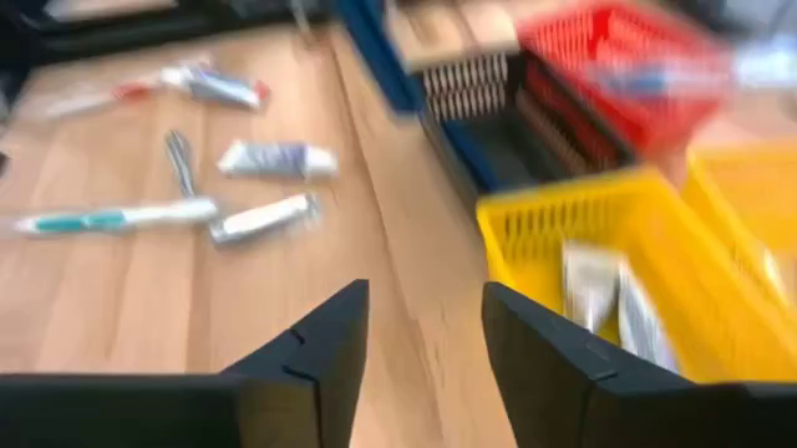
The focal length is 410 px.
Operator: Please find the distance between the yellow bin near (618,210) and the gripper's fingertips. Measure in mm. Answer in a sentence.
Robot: I estimate 191 mm.
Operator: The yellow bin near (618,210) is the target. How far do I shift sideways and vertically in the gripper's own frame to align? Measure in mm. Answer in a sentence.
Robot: You'd move 127 mm right and 23 mm down.
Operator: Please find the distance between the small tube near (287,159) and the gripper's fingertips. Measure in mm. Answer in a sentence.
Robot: I estimate 248 mm.
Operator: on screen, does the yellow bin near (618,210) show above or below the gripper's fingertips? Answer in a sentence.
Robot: In the picture, the yellow bin near (618,210) is above the gripper's fingertips.
